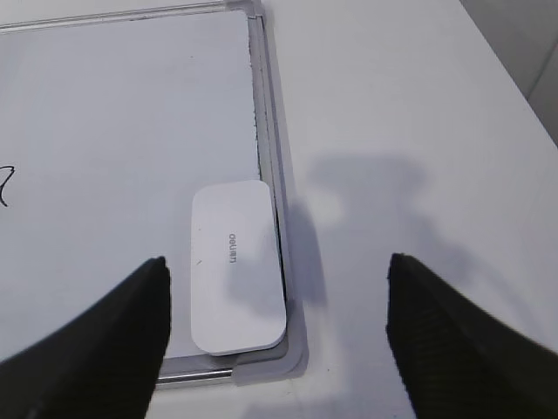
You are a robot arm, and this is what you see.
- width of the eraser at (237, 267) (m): 0.061
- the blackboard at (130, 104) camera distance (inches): 17.5
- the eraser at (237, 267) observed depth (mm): 292
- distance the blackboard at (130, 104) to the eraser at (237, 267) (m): 0.244
